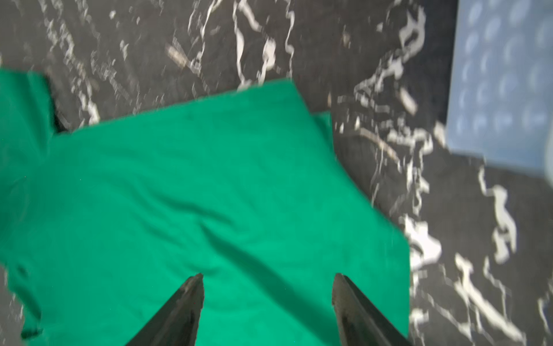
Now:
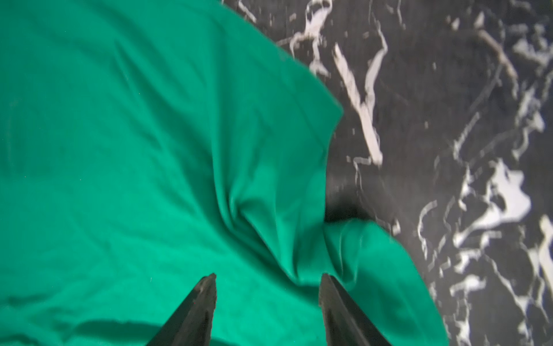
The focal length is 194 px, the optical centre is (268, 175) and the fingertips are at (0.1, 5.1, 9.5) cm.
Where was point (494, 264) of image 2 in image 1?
[431, 299]
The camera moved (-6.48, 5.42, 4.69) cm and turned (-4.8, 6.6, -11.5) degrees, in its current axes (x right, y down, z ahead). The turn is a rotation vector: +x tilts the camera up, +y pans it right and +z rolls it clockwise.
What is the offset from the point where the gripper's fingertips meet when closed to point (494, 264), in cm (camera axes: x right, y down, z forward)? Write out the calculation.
Same point in image 1: (431, 299)
Lens distortion: small
Without the rotation = (431, 299) rotated by (4.8, -6.6, 11.5) degrees = (367, 293)
Disparity in x = 367 - 494 = -127 px
Pixels from centre = 367 - 268 = 99 px
Depth = (focal length * move right - pixels from centre * move ahead) / disparity = (194 * (-6.48) - 99 * 4.69) / (-127) = (-1257.12 - 464.31) / (-127) = -1721.43 / (-127) = 13.6 cm
Right of the camera ≈ 15.9 cm
Down from the camera ≈ 5.8 cm
Offset = (right, down, depth) - fingertips = (15.9, 5.8, 13.6) - (0.1, 5.1, 9.5) = (15.8, 0.7, 4.1) cm
Between the fingers? no
